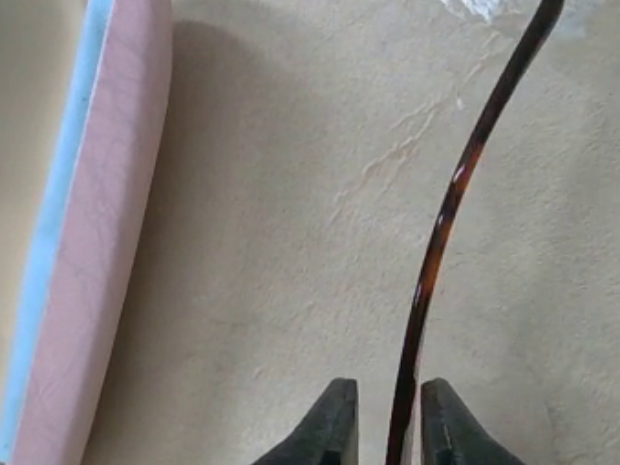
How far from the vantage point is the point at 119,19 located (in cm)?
15.7

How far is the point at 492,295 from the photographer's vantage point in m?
0.175

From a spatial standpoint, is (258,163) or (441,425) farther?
(258,163)

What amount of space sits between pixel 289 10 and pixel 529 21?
2.50 inches

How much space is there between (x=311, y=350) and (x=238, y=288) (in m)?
0.027

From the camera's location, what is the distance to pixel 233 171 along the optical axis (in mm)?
205

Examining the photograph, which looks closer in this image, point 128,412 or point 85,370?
point 85,370

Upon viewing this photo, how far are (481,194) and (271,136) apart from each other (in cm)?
6.0

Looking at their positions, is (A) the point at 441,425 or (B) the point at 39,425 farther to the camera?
(B) the point at 39,425

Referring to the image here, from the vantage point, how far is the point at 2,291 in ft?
0.772

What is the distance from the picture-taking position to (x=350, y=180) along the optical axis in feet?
0.628

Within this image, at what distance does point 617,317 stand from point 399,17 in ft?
0.304

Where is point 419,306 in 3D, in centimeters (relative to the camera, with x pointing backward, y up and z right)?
(-18.0, -1.9, 2.8)

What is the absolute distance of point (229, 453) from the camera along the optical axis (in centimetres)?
20.3

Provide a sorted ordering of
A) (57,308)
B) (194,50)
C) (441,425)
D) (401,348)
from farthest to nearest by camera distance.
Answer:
(194,50)
(401,348)
(57,308)
(441,425)

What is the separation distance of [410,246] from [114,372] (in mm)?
98

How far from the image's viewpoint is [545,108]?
0.172 meters

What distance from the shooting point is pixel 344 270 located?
0.191 meters

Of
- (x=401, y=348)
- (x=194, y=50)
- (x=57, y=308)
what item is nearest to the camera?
(x=57, y=308)

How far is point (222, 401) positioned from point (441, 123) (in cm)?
9.7

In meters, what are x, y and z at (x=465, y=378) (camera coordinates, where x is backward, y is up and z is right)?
(-0.177, -0.037, 0.039)

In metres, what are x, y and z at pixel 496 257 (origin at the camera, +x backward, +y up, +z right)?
(-0.175, -0.006, 0.046)

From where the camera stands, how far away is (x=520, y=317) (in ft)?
0.565
